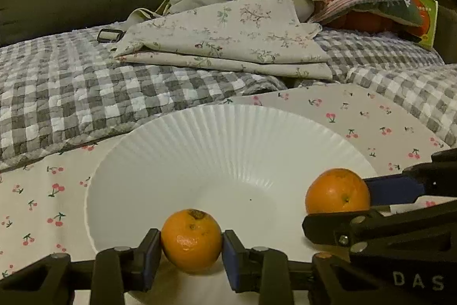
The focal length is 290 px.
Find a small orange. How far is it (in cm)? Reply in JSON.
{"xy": [191, 237], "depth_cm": 14.2}
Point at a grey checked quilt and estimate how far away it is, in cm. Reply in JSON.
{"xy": [13, 109], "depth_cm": 28.6}
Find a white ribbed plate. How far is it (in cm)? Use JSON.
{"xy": [226, 144], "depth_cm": 26.1}
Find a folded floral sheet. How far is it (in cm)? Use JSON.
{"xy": [226, 35], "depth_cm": 44.8}
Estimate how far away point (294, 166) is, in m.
0.24
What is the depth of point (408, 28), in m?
0.54
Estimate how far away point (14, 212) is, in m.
0.23
